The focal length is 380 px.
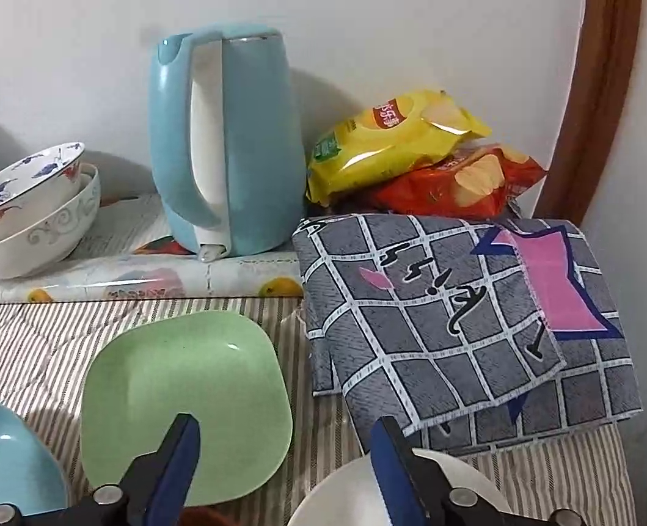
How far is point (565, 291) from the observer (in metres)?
0.260

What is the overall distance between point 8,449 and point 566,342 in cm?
42.1

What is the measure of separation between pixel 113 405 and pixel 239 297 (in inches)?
5.48

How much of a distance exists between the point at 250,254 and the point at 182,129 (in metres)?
0.145

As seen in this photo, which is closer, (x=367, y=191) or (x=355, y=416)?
(x=355, y=416)

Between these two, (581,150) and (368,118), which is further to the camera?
(581,150)

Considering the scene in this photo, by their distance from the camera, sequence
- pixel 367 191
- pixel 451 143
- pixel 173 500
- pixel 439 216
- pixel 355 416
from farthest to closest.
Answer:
pixel 367 191 → pixel 451 143 → pixel 439 216 → pixel 355 416 → pixel 173 500

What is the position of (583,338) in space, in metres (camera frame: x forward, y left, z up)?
(0.243, -0.208, -0.049)

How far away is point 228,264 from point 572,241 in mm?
310

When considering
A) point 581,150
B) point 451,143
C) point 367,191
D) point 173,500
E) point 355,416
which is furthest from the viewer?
point 581,150

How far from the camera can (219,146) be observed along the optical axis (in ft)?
0.902

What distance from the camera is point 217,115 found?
0.263 metres

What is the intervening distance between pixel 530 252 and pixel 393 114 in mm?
187

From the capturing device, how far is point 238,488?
193 millimetres

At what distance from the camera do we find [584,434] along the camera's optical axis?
8.96 inches

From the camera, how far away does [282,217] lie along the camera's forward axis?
34.0 centimetres

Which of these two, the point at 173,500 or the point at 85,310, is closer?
the point at 173,500

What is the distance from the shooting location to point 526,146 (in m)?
0.449

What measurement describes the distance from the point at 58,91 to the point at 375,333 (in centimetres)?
46.4

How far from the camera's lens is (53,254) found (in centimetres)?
31.2

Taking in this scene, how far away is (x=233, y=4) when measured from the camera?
0.328m

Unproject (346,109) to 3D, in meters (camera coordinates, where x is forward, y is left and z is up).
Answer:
(0.418, -0.029, 0.182)

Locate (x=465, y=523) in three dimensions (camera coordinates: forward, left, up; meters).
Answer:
(0.060, -0.032, -0.052)
